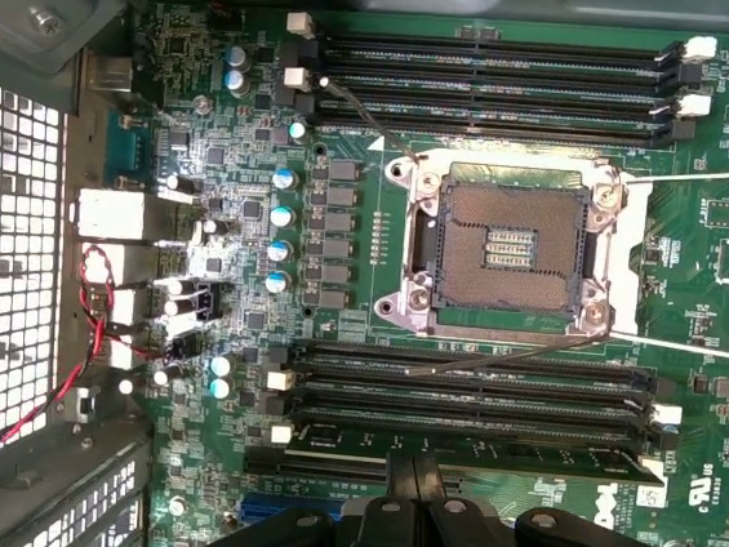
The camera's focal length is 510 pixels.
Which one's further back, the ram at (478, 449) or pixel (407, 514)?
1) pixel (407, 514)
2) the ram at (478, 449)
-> 2
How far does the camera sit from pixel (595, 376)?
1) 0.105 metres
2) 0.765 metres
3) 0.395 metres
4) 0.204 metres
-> 4
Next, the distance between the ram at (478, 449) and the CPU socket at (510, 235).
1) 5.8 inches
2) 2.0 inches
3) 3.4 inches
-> 3
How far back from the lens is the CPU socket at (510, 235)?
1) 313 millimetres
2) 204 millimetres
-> 2
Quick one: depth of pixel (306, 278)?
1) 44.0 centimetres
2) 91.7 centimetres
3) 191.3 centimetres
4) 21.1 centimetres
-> 4
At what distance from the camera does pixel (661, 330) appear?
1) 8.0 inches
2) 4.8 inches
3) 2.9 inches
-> 1
